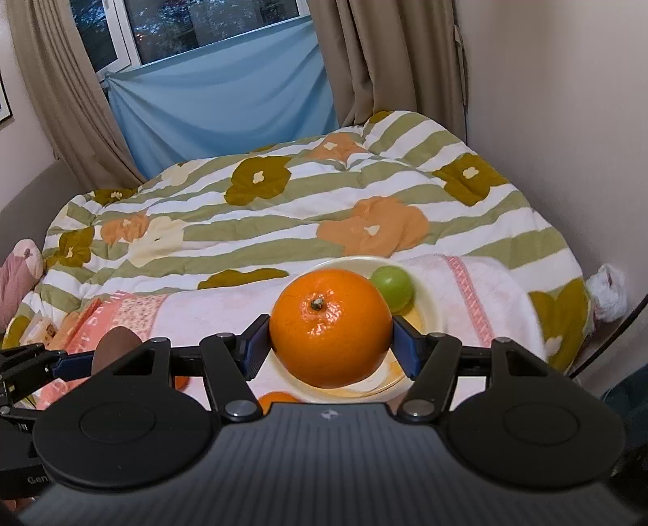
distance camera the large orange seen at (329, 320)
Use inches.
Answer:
4.4 in.
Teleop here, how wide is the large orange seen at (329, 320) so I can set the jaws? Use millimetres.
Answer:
50 mm.
